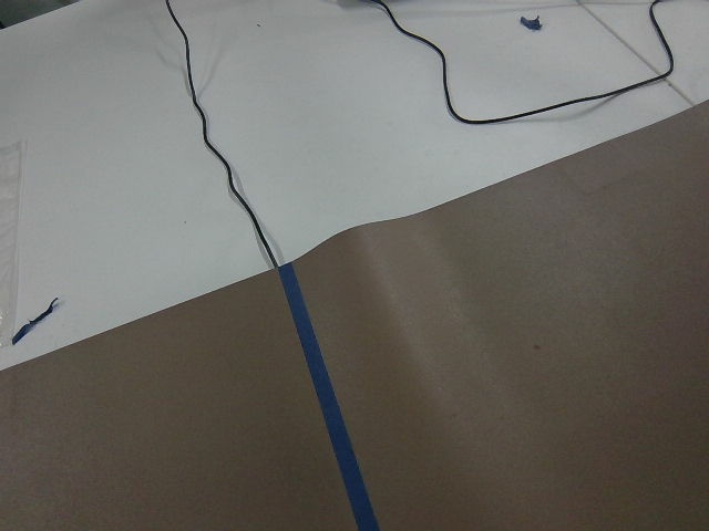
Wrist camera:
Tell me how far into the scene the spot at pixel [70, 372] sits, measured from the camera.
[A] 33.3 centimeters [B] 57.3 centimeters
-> [A]
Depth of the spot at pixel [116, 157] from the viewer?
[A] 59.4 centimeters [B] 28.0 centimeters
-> [A]
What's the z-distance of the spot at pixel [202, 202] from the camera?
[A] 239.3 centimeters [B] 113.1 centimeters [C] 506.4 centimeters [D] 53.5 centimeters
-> [D]
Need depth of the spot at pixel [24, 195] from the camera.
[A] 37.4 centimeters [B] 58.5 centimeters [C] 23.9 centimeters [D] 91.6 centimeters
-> [B]
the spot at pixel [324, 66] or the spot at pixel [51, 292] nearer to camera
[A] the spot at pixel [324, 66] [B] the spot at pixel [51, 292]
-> [B]
